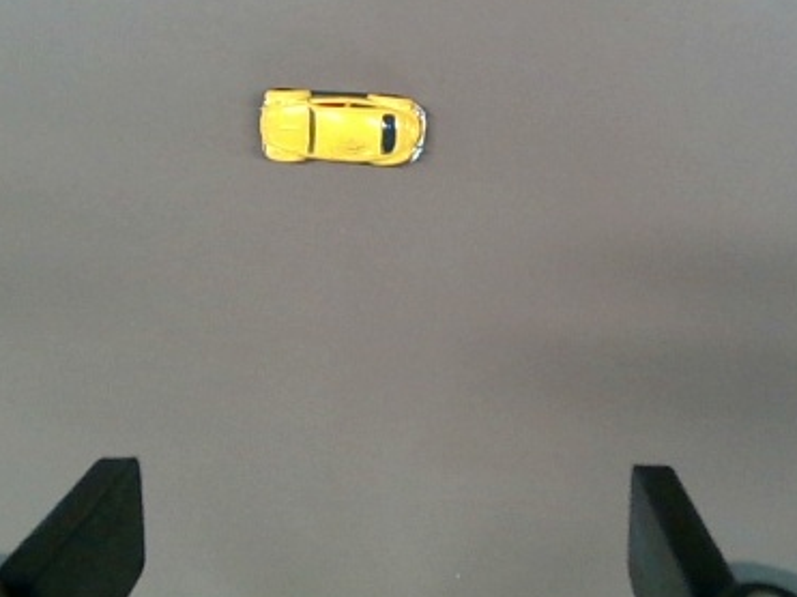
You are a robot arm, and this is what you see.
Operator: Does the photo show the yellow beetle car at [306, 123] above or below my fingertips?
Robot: The yellow beetle car at [306, 123] appears above the fingertips in the photo.
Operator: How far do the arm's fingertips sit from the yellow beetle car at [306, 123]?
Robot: Looks like 0.392 m.
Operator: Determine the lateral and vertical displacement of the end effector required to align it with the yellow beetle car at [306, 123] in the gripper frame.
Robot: It's 0.077 m left and 0.052 m up in the gripper's frame.
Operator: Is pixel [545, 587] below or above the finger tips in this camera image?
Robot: Pixel [545, 587] appears below the finger tips in the camera image.
